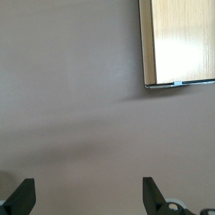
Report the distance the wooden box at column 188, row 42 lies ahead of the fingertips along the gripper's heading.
It's 321 mm.
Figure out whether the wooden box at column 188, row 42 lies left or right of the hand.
Right.
